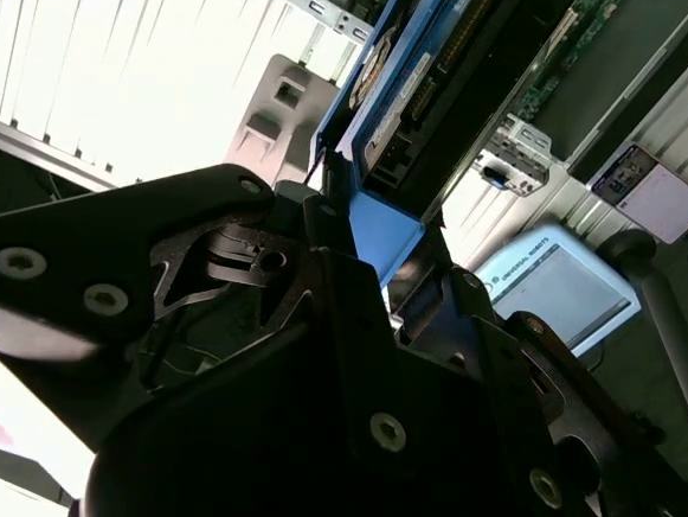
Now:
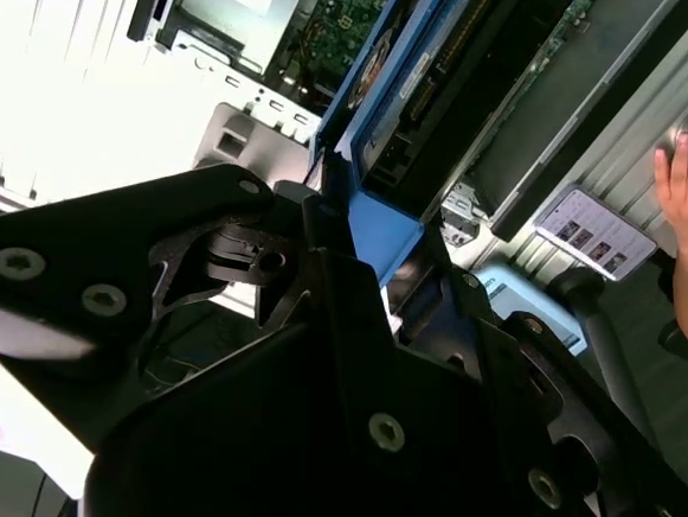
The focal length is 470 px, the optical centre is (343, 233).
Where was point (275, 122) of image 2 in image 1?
[330, 75]
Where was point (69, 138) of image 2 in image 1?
[119, 91]
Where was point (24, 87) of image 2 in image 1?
[76, 37]
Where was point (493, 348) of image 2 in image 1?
on the gripper
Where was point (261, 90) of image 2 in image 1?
[345, 18]
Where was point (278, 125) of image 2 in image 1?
[333, 78]
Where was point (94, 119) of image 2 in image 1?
[145, 71]
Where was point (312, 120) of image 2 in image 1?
hidden
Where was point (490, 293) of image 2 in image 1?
[541, 256]
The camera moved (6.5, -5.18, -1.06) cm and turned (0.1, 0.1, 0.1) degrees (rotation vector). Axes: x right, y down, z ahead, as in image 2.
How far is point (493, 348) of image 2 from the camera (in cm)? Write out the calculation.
Match in image 1: it moves with the camera, so can't triangulate
Depth: about 9.7 cm
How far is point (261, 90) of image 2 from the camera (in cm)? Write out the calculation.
Match in image 1: (345, 18)
Lens distortion: small
Corrected for the turn = (345, 18) rotated by (-0.1, -0.1, -0.1) degrees = (344, 19)
Parallax in x = 344 - 261 = 83 px
Pixels from centre = 344 - 343 = 1 px
Depth = (focal length * move right - pixels from centre * move ahead) / parallax = (470 * 6.5 - 1 * (-1.06)) / 83 = (3055 - (-1.06)) / 83 = 3056.06 / 83 = 36.8 cm
